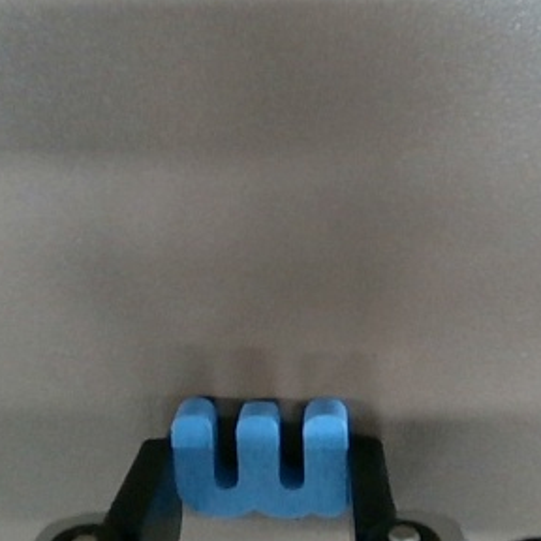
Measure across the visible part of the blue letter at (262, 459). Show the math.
True size ≈ 3.5 cm
Edges: (171, 459), (348, 459)
Size in the image = 348 − 171 = 177 px
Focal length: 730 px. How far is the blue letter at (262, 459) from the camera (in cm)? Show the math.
Distance from the camera = focal length × true size / size in the image = 730 × 3.5 / 177 = 14.4 cm
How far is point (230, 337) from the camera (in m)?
0.150
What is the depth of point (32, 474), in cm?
16.2
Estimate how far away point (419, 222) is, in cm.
14.1
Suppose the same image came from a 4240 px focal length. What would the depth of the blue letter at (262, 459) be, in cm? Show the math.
Distance from the camera = focal length × true size / size in the image = 4240 × 3.5 / 177 = 83.8 cm
